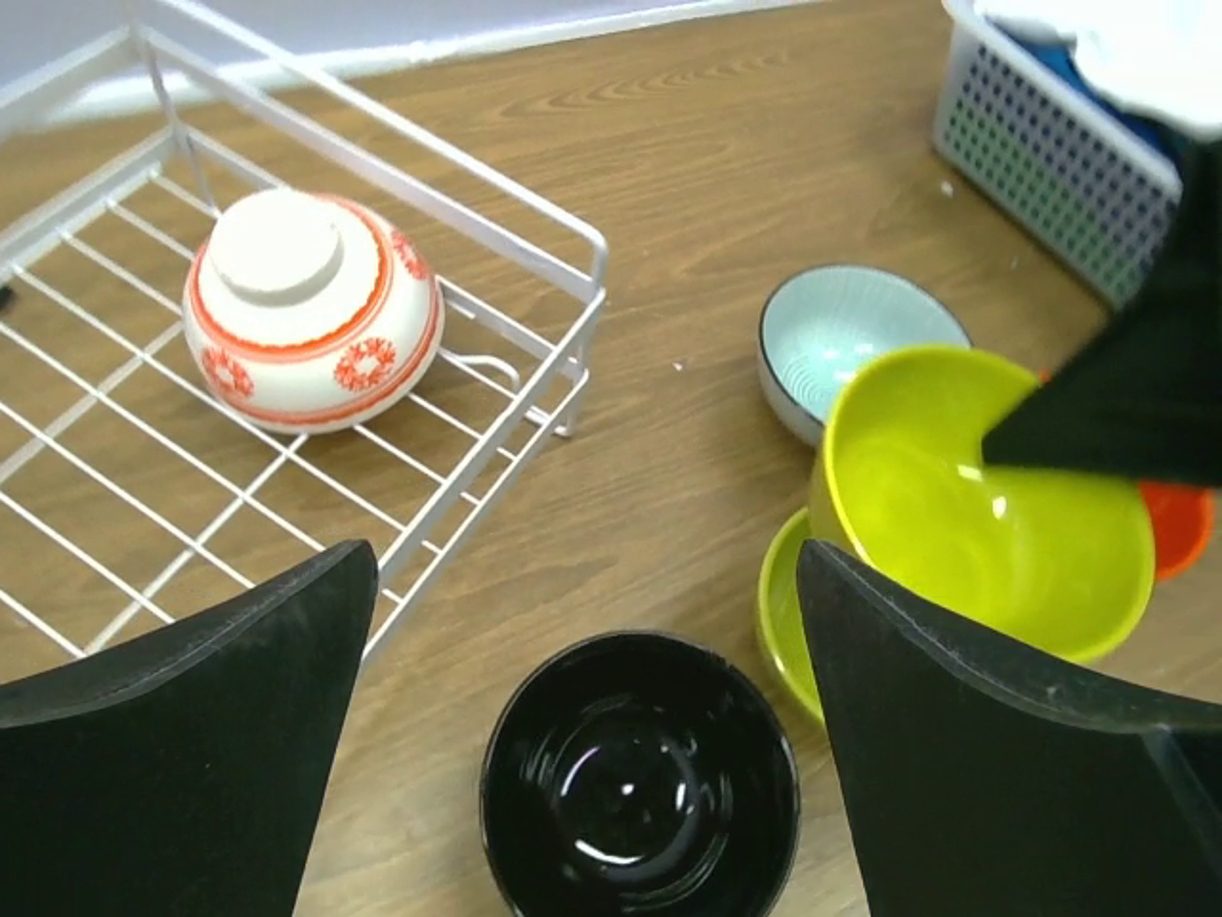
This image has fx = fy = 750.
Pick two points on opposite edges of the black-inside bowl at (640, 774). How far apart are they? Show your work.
Physical span: about 11.1 cm
Edge pixels: (482, 773), (795, 773)
Span in pixels = 795 - 482 = 313 px
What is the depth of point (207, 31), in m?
0.474
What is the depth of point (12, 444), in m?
0.355
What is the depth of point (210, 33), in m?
0.476
